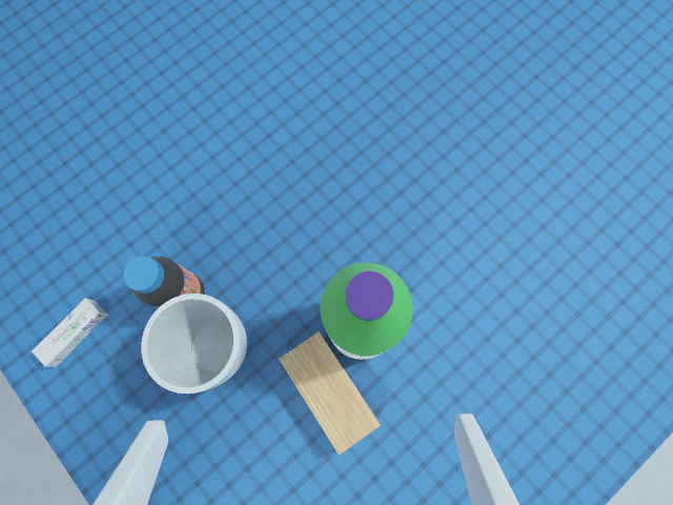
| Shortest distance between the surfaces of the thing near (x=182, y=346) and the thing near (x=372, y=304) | 74 millimeters |
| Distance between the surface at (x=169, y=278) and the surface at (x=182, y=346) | 87 millimeters |
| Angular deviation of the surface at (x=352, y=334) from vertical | 29 degrees |
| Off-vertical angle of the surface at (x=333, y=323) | 28 degrees |
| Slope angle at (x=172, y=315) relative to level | 86 degrees |
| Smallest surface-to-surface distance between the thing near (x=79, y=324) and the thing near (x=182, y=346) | 86 millimeters |
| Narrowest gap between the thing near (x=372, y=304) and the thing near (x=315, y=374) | 5 millimeters |
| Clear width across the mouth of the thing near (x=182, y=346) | 75 millimeters |
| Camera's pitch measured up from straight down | 14 degrees |
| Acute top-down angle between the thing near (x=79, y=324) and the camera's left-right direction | 48 degrees |
